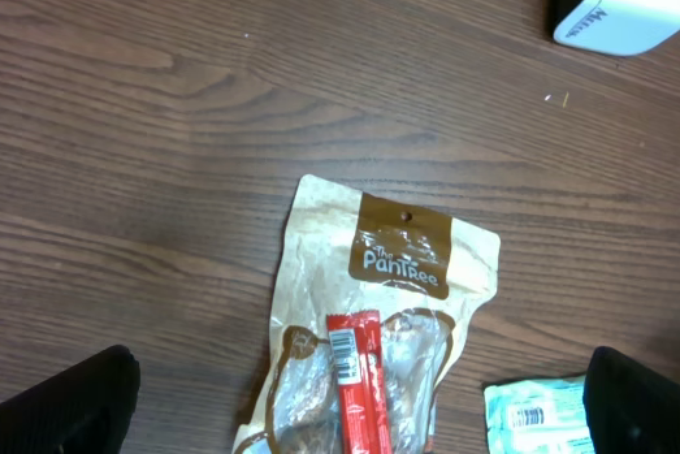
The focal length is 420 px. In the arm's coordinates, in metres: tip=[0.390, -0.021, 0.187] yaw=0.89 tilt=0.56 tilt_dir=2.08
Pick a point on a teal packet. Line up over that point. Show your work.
Teal packet: at (535, 413)
Spot straight below the gripper: (290, 291)
Offset right in the picture: about 0.182 m
Offset up in the picture: about -0.093 m
Picture right, in the arm's axes = (cos(yaw), sin(yaw)) = (cos(0.89), sin(0.89)) = (0.629, 0.777)
Picture up, in the arm's axes = (-sin(yaw), cos(yaw)) = (-0.777, 0.629)
Move = offset right * picture right + offset up * picture up = 0.182 * (0.629, 0.777) + (-0.093) * (-0.777, 0.629) = (0.187, 0.083) m
Goal = tip + move = (0.390, -0.021) + (0.187, 0.083) = (0.577, 0.062) m
Distance to move = sqrt(0.187^2 + 0.083^2) = 0.205 m
Lined up to begin with (within 0.02 m)? 0.205 >= 0.02, so no
